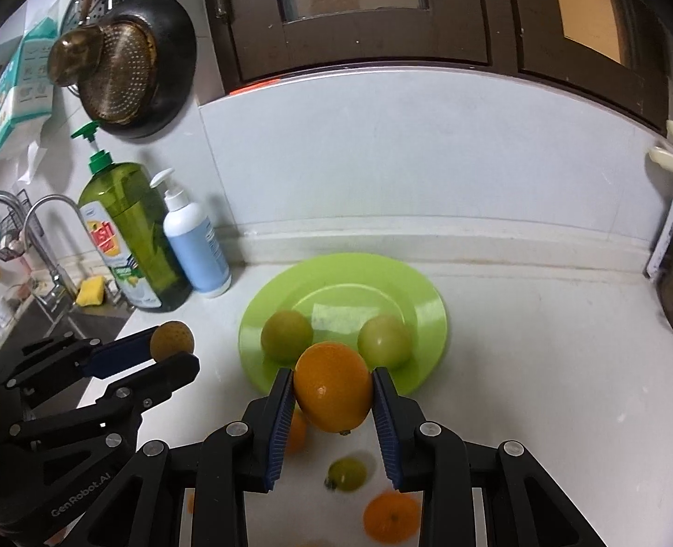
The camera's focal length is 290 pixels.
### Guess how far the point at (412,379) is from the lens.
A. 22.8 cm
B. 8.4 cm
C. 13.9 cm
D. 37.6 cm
A. 22.8 cm

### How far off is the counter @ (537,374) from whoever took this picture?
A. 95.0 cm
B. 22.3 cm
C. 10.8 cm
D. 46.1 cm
B. 22.3 cm

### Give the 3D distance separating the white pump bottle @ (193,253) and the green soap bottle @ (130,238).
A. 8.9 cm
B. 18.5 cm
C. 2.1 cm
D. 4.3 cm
A. 8.9 cm

